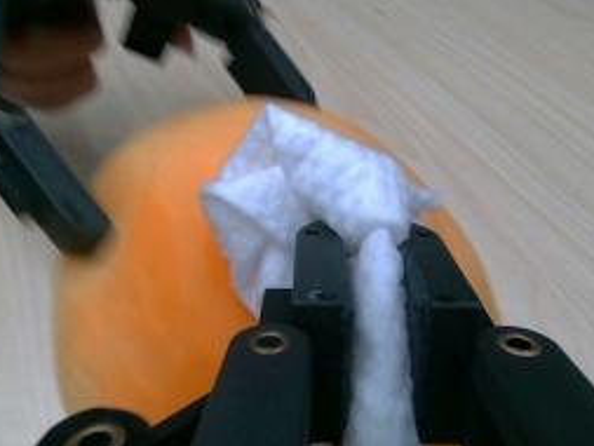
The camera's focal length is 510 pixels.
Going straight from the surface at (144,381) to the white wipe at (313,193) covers 5.1 centimetres.
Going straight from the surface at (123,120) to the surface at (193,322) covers 21.8 centimetres.
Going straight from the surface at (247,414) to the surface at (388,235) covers 4.7 centimetres.
